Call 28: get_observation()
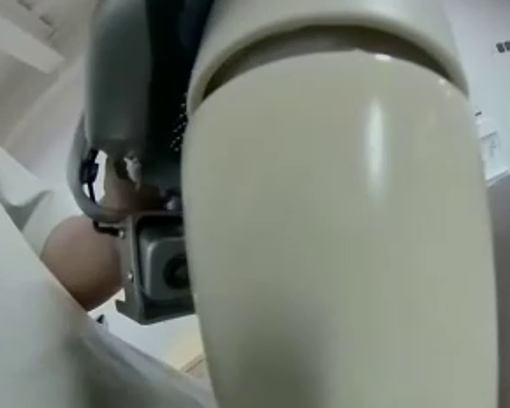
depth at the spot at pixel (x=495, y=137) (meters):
1.33
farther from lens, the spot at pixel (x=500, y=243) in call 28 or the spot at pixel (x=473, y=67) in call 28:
spot at pixel (x=473, y=67) in call 28
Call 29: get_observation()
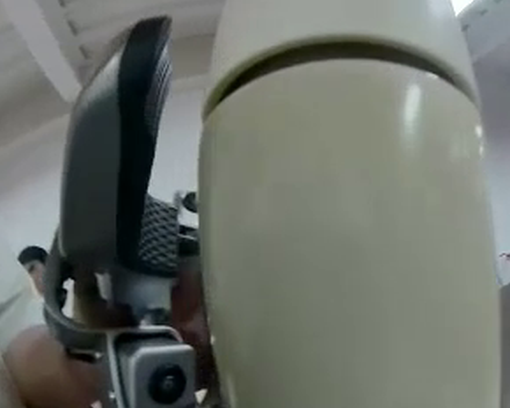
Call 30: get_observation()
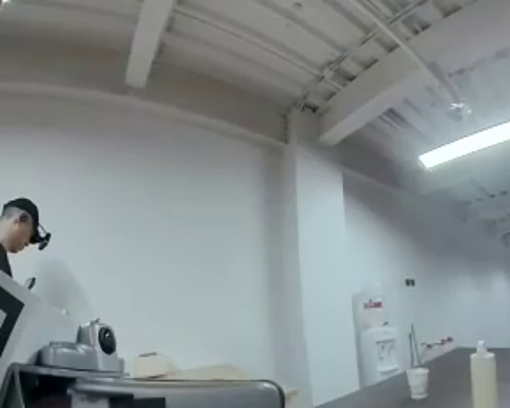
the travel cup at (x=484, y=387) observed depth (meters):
0.31
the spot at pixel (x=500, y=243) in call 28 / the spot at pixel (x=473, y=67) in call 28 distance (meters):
2.12
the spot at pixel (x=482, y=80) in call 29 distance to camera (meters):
2.47
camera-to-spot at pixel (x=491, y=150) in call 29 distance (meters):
2.19
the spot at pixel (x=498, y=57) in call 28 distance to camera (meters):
1.61
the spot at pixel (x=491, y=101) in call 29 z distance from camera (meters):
2.40
